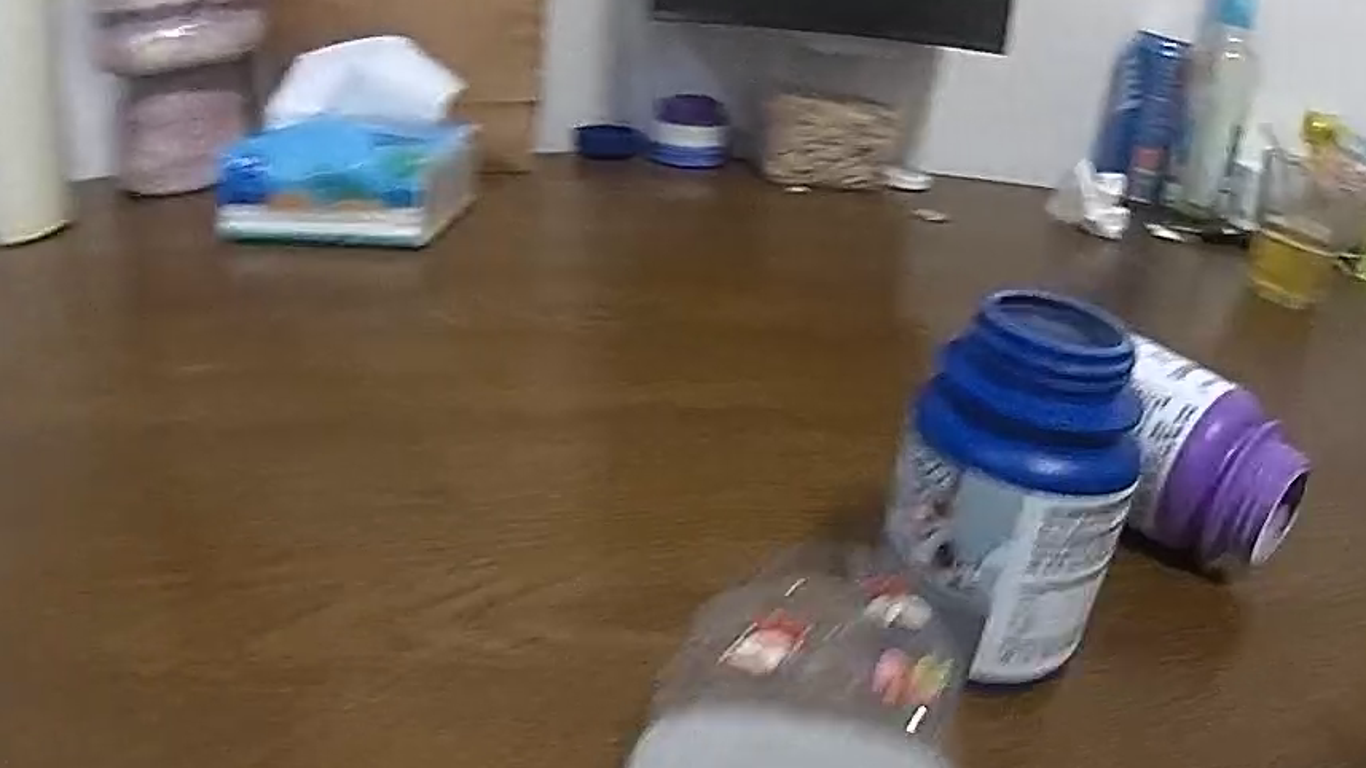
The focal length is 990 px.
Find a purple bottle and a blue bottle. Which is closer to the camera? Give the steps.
Purple bottle: at (1223, 480), depth ≈ 30.6 cm
Blue bottle: at (1019, 451), depth ≈ 23.2 cm
Compare the depths: 23.2 < 30.6
Closer: blue bottle
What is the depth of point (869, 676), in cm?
17.3
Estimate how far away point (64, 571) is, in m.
0.240
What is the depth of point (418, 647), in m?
0.246
